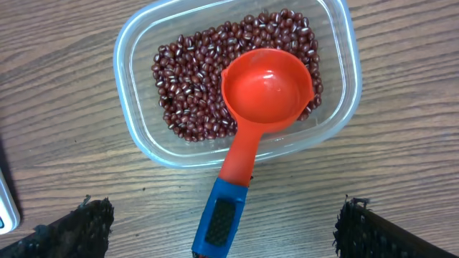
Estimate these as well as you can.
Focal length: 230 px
**Question:** pointing at the white scale at <11, 224>: required horizontal and vertical move
Use centimetres. Answer in a sentence.
**Answer:** The lateral and vertical move bringing the gripper in line with the white scale at <11, 224> is 22.6 cm left and 12.1 cm down.

**Question:** How much more must the gripper move forward for its fingers to be level with the white scale at <11, 224>? Use centimetres. Answer in a sentence.
**Answer:** Moving straight along its axis, the tool tip reaches the level of the white scale at <11, 224> after 10.4 cm.

**Question:** How far does the hand have to reach forward to get level with the orange scoop at <267, 83>? Use centimetres. Answer in a sentence.
**Answer:** Counting only the direction the gripper points, the orange scoop at <267, 83> is ahead of the jaw tips by 11.2 cm.

